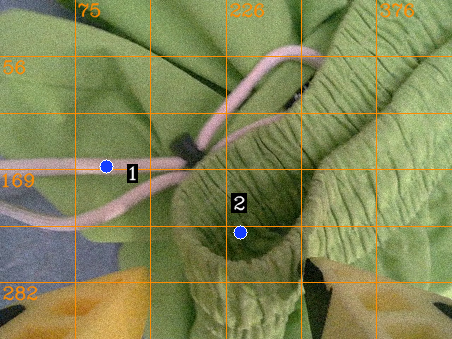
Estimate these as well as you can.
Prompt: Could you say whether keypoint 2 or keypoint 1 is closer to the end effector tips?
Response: keypoint 2

